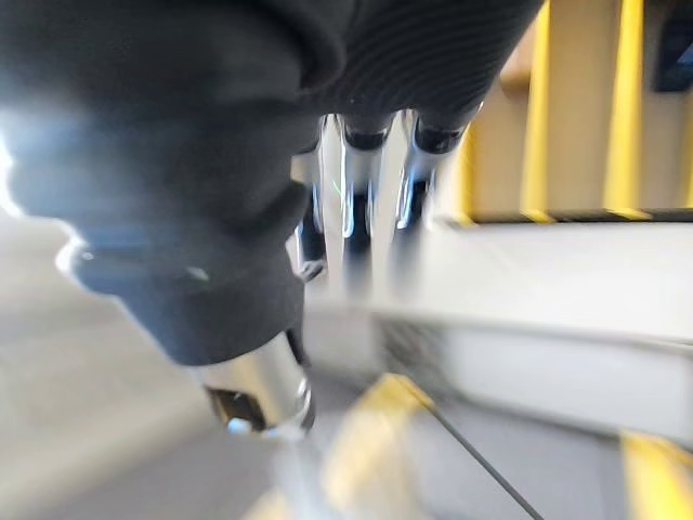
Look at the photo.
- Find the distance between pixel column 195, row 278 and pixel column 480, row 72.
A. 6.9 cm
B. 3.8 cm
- A
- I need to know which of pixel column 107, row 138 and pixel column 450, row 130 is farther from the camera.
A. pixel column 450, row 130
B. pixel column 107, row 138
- A
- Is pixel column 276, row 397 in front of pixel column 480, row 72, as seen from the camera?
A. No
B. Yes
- A
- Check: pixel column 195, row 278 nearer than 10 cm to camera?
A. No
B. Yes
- B
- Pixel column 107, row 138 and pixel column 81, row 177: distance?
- 0.9 cm
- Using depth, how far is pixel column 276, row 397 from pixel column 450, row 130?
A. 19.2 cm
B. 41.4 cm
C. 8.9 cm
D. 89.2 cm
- C
